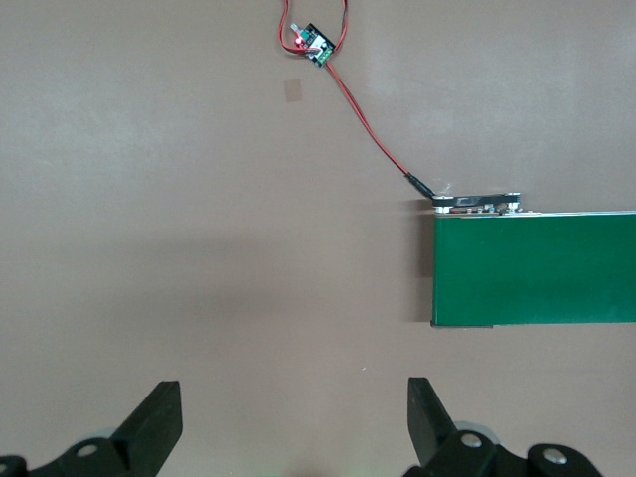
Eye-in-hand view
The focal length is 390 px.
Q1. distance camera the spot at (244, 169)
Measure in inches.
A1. The camera is 22.4 inches from the spot at (244, 169).

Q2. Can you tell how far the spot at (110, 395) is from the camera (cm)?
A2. Roughly 65.4 centimetres.

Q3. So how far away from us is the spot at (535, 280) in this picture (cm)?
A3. 50.6 centimetres from the camera.

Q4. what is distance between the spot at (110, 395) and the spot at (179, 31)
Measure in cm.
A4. I'd say 59.3 centimetres.

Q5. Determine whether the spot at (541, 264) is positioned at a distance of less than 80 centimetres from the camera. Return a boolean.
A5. True

